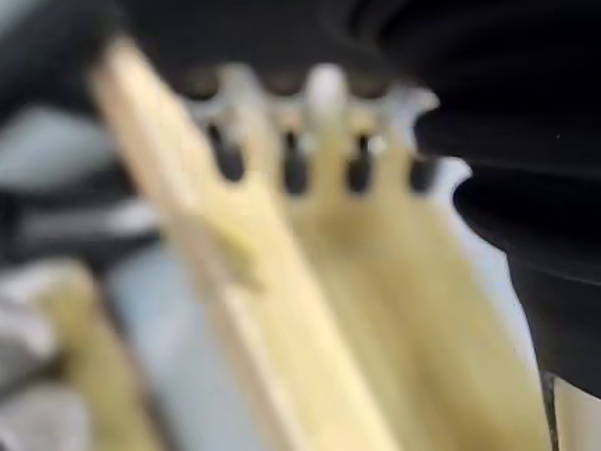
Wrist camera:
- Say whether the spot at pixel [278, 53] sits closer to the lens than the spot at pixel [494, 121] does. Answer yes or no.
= no
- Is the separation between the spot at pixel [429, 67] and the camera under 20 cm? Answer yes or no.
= yes
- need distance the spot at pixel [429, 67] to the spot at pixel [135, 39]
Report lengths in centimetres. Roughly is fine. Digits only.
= 6
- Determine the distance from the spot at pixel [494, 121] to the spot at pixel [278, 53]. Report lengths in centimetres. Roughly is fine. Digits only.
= 5
